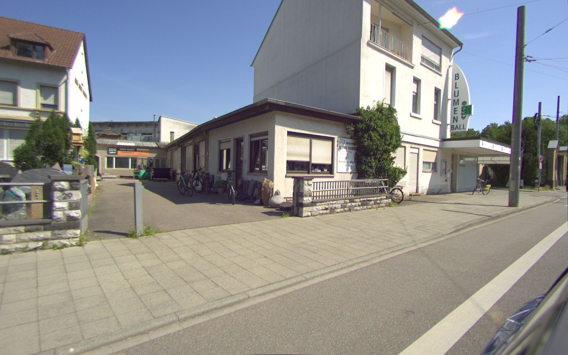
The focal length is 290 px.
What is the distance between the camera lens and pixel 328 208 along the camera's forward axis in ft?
30.2

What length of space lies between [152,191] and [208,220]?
26.8ft

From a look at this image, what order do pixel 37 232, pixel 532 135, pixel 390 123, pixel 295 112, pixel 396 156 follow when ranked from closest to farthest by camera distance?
1. pixel 37 232
2. pixel 295 112
3. pixel 390 123
4. pixel 396 156
5. pixel 532 135

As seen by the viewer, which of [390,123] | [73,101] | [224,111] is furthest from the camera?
[73,101]

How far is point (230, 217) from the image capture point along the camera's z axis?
7.92 metres

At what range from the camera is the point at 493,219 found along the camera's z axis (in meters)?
10.1

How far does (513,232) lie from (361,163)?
6.14 m

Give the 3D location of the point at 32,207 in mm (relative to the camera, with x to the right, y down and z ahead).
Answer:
(-3876, 500, 4594)

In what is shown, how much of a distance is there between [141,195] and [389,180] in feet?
34.0

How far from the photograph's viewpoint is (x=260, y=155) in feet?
32.8

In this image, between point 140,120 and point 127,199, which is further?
point 140,120

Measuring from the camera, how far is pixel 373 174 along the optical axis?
1358 cm

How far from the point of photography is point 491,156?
25.8 m

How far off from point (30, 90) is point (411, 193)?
26264mm

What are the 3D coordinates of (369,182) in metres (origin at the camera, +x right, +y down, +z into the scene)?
(3.38, 0.31, 11.12)

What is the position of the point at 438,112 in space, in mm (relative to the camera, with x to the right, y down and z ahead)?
(10192, -3816, 18923)

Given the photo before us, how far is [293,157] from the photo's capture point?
11.0 m

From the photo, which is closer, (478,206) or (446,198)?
(478,206)

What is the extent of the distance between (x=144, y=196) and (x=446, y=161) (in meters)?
18.7

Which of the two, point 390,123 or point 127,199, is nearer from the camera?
point 127,199

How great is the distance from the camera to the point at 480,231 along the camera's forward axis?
310 inches

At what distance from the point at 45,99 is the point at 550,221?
95.3ft

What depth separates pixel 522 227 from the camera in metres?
8.61
